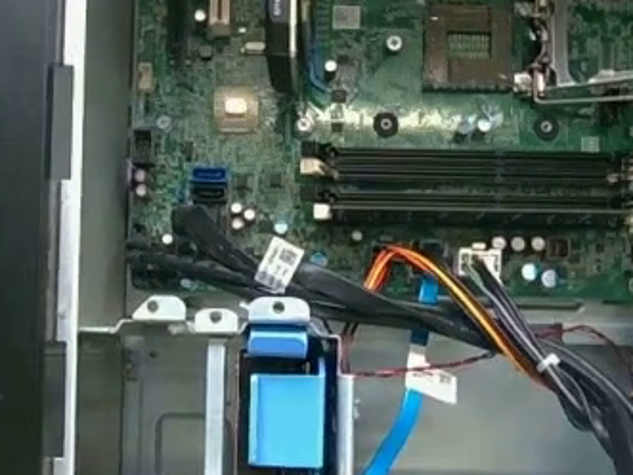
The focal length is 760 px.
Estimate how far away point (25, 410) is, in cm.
20.2
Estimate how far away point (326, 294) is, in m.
0.29
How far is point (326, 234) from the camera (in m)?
0.35
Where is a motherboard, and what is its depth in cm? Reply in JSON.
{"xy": [347, 39], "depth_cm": 35.9}
